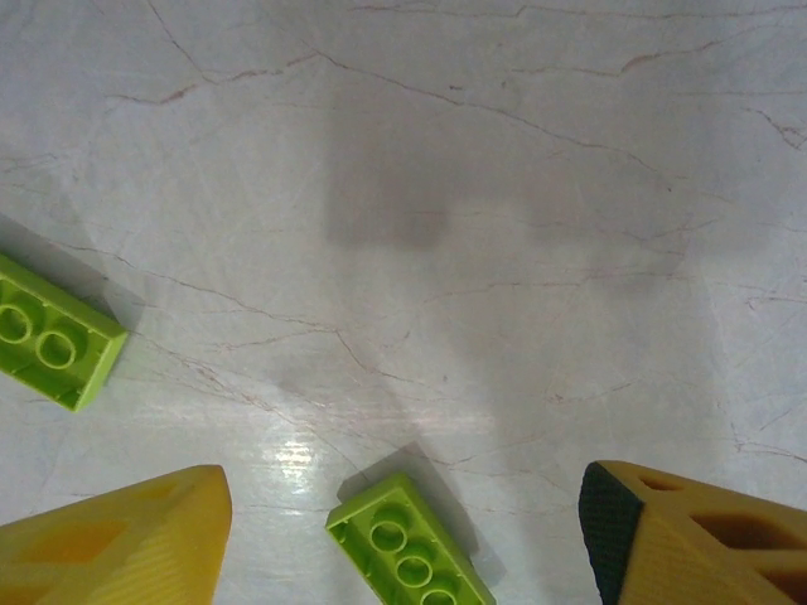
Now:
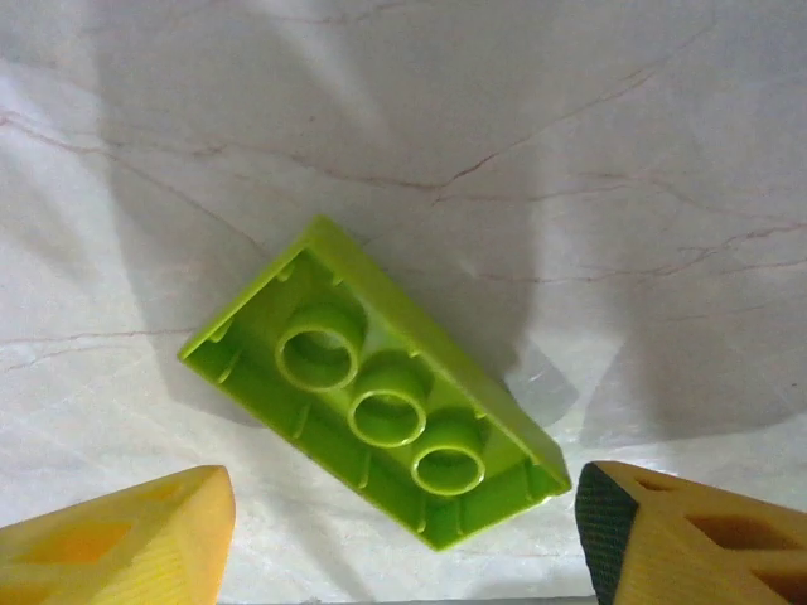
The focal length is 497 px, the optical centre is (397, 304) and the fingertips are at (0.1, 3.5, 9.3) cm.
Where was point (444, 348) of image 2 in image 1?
[446, 538]
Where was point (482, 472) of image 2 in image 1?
out of view
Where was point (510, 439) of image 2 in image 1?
[471, 590]
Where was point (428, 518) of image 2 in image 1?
out of view
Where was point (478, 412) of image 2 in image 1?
[458, 573]
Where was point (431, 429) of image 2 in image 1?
[432, 581]
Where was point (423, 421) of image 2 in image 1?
[430, 575]
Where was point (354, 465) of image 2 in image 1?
[389, 596]
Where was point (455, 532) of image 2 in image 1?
out of view
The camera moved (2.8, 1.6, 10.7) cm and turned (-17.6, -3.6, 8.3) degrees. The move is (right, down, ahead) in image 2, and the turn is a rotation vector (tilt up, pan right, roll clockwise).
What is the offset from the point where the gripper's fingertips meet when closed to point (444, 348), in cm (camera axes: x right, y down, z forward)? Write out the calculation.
Match in image 1: (446, 538)
Lens distortion: small
Without the rotation = (446, 538) rotated by (17.6, 3.6, -8.3) degrees = (493, 362)
Parallax in x = 493 - 444 = 49 px
Pixels from centre = 493 - 397 = 96 px
Depth = (focal length * move right - pixels from centre * move ahead) / parallax = (497 * 2.8 - 96 * 10.7) / 49 = (1391.6 - 1027.2) / 49 = 364.4 / 49 = 7.4 cm
Right of the camera = (x - centre x) * depth / focal length = (444 - 397) * 7.4 / 497 = 0.7 cm
Down from the camera = (y - centre y) * depth / focal length = (348 - 304) * 7.4 / 497 = 0.7 cm
From the fingertips = (right, down, depth) - fingertips = (0.7, 0.7, 7.4) - (0.1, 3.5, 9.3) = (0.6, -2.8, -1.9) cm
Between the fingers? no
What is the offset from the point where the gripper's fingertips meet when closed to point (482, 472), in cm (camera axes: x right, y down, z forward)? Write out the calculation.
Match in image 1: out of view, so can't triangulate
Depth: about 8.9 cm
Right of the camera = (x - centre x) * depth / focal length = (482 - 397) * 8.9 / 497 = 1.5 cm
Down from the camera = (y - centre y) * depth / focal length = (472 - 304) * 8.9 / 497 = 3.0 cm
From the fingertips = (right, down, depth) - fingertips = (1.5, 3.0, 8.9) - (0.1, 3.5, 9.3) = (1.4, -0.5, -0.4) cm
Between the fingers? yes
